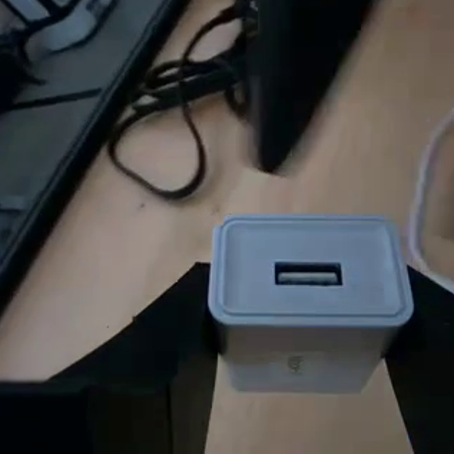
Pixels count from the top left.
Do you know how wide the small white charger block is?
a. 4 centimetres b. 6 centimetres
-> a.
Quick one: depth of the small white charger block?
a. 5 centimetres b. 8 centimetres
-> b.
